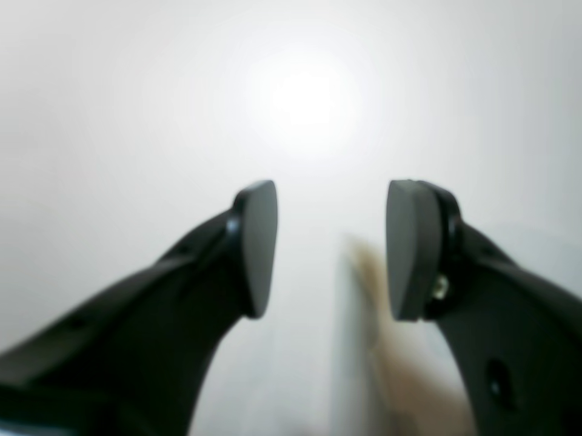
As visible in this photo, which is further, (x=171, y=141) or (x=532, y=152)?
(x=171, y=141)

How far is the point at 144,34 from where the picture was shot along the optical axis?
0.694ft

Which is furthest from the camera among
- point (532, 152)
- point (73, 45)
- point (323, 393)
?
point (73, 45)

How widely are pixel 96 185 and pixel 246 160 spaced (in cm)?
11.4

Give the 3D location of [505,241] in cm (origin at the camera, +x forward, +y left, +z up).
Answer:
(13.4, -9.5, -1.0)

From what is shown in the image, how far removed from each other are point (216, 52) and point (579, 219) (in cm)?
19.9

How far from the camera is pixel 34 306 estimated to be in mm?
268

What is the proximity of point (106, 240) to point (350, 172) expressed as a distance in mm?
170

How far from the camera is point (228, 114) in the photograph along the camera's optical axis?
191 millimetres

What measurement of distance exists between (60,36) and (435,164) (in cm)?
25.8

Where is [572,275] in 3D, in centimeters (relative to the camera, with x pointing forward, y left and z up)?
(12.3, -11.9, -2.4)

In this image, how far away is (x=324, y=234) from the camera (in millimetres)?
170

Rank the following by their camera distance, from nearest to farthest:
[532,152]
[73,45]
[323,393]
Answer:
[532,152] < [323,393] < [73,45]

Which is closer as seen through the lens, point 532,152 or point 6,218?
point 532,152

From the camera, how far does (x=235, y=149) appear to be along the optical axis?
19.1 centimetres

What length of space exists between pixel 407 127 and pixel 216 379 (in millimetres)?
180

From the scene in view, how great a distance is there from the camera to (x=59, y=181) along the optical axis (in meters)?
0.25

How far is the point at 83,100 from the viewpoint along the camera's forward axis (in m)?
0.23

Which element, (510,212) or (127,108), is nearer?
(510,212)

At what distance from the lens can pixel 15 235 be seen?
0.27 meters

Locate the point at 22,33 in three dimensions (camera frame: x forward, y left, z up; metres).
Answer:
(0.258, 0.188, 0.131)

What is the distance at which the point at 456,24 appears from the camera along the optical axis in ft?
0.45

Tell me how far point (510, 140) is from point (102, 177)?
239mm
